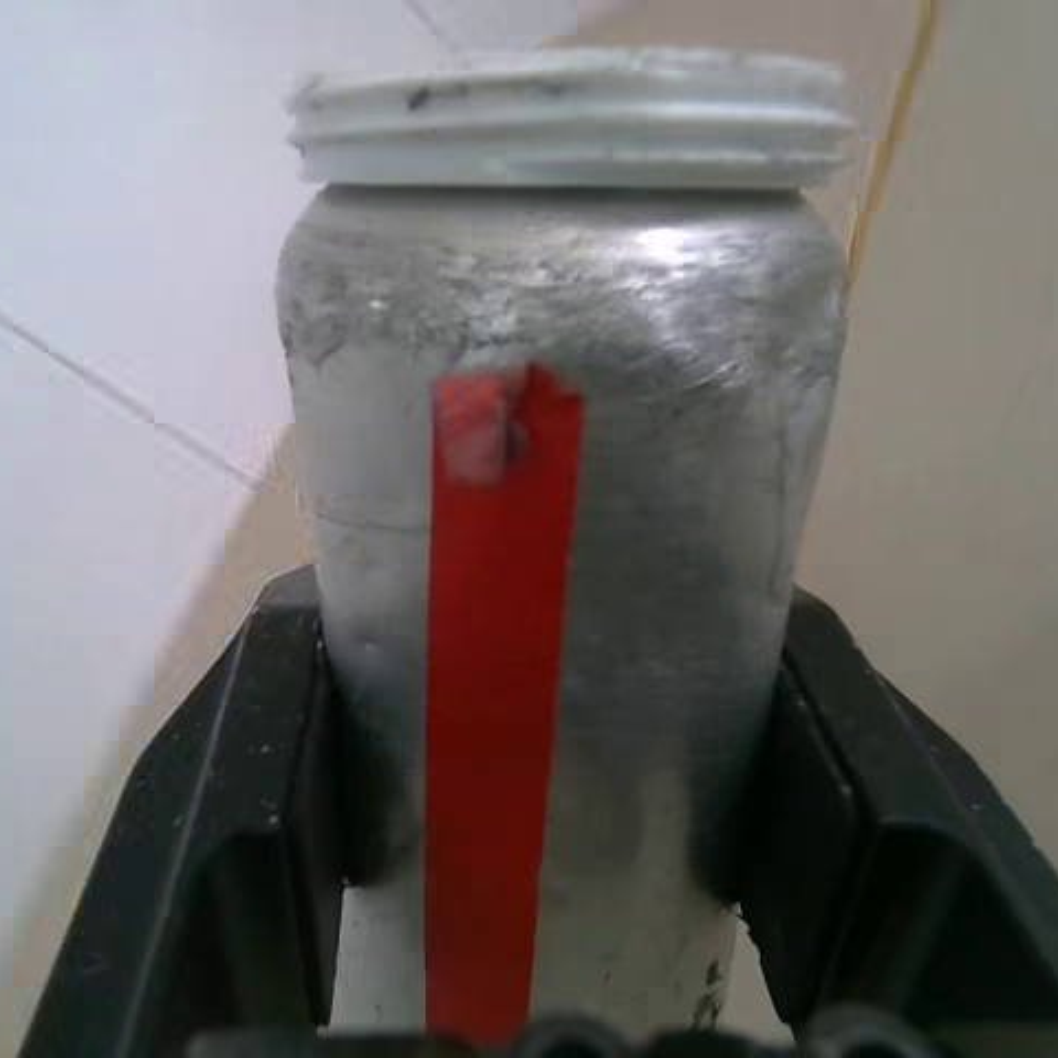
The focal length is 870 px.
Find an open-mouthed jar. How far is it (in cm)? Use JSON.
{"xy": [556, 486], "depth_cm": 5.8}
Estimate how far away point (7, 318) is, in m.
0.57
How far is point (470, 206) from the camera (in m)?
0.06
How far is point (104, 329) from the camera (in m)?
0.61
